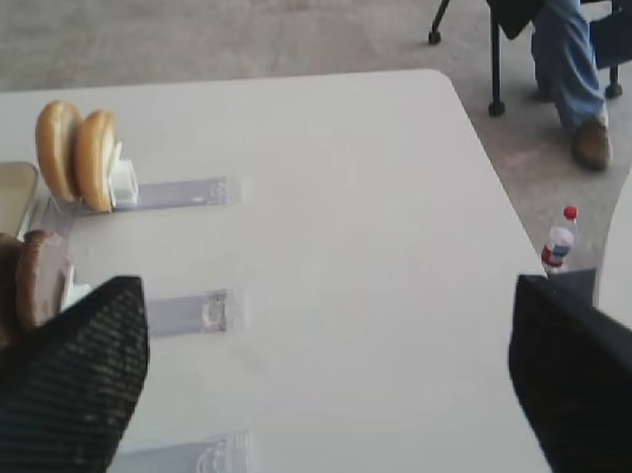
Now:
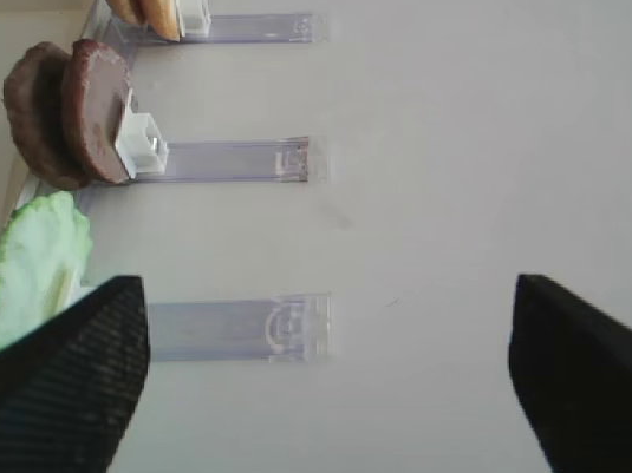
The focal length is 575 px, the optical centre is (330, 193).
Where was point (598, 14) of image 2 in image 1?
[453, 169]
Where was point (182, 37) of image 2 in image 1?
[113, 207]
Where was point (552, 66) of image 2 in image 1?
[420, 215]
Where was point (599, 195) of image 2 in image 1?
[460, 322]
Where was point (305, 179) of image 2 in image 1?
[224, 328]
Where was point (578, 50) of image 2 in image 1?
[439, 200]
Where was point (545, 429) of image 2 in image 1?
on the gripper
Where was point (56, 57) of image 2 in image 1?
[8, 246]
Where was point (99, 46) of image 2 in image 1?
[47, 235]
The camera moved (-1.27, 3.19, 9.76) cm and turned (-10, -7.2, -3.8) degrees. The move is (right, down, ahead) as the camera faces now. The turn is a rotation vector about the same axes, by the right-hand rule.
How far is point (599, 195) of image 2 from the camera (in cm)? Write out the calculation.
Match in image 1: (460, 322)
Lens distortion: small
Corrected for the turn = (460, 322) rotated by (10, 7.2, 3.8) degrees = (529, 233)
Shift in x = 529 - 599 = -70 px
Pixels from centre = 529 - 330 = 199 px
Depth = (focal length * move right - pixels from centre * move ahead) / shift = (575 * (-1.27) - 199 * 9.76) / (-70) = (-730.25 - 1942.24) / (-70) = -2672.49 / (-70) = 38.2 cm
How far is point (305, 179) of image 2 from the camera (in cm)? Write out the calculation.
Match in image 1: (224, 328)
Lens distortion: small
Corrected for the turn = (224, 328) rotated by (10, 7.2, 3.8) degrees = (294, 219)
Shift in y = 219 - 179 = 40 px
Pixels from centre = 219 - 193 = 26 px
Depth = (focal length * move down - pixels from centre * move ahead) / shift = (575 * 3.19 - 26 * 9.76) / 40 = (1834.25 - 253.76) / 40 = 1580.49 / 40 = 39.5 cm
